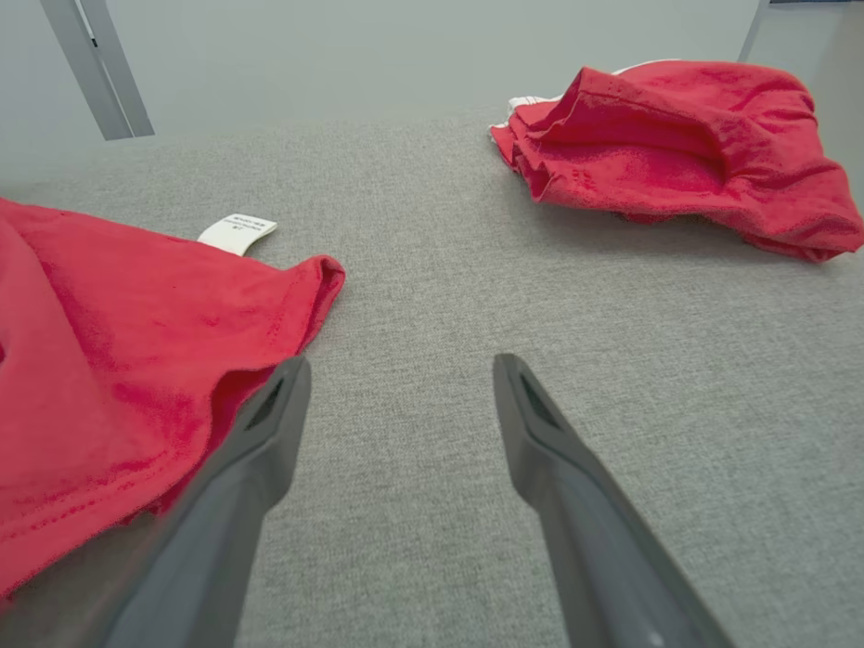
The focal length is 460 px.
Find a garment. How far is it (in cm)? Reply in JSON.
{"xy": [675, 137], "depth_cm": 20.5}
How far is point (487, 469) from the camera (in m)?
0.15
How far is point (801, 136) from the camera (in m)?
0.23
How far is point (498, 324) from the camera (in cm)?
19.1
